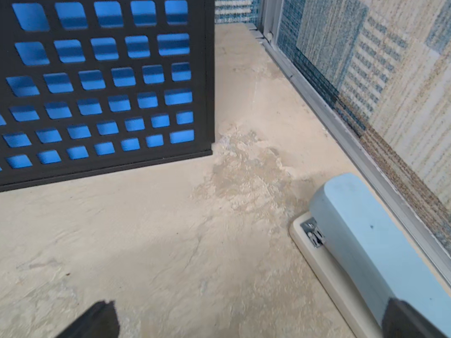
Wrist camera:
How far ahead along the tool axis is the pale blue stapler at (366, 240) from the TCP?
About 3.1 in.
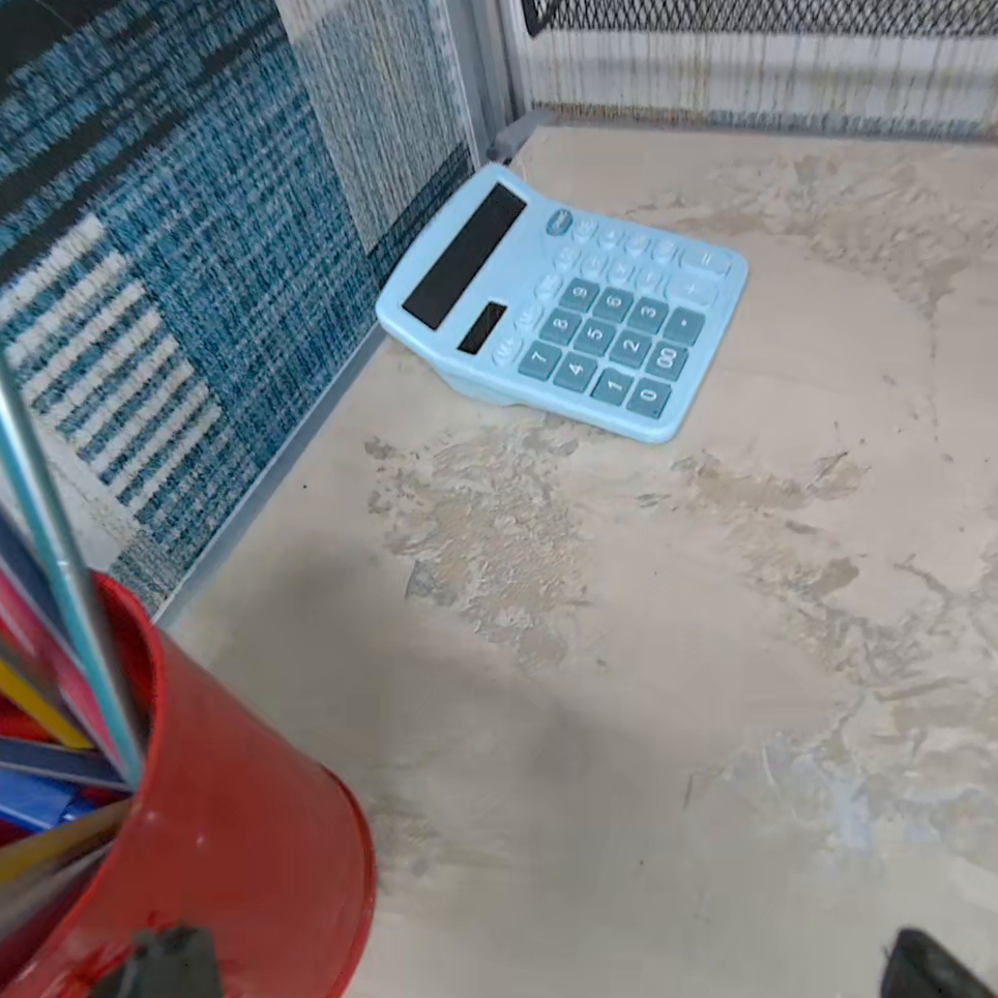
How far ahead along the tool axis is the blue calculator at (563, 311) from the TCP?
About 11.1 in.
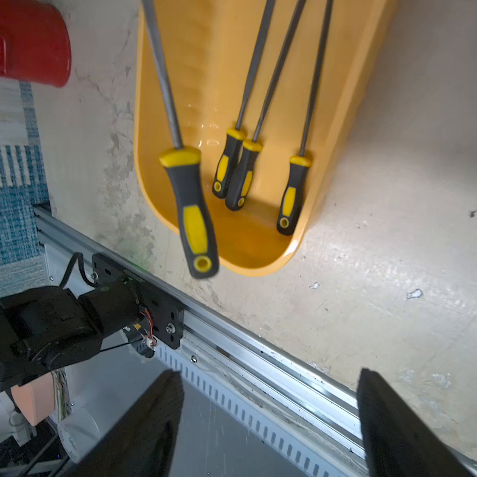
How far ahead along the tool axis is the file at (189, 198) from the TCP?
About 2.0 in.
